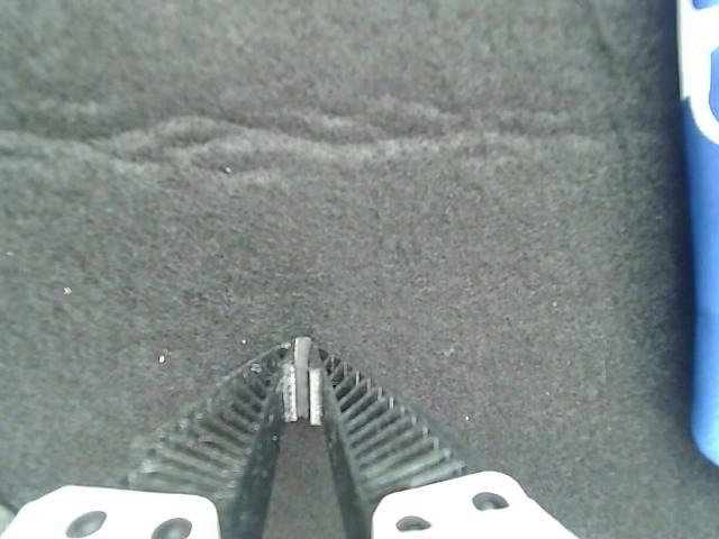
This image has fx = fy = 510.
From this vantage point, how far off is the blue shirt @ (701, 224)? 14.7 cm.
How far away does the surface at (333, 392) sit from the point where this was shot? 11.1 cm.
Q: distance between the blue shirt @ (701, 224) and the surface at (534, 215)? 4.6 cm.
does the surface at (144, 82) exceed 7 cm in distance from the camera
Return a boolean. True
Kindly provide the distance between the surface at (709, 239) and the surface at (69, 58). 18.2 cm.
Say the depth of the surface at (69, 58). 13.3 cm.
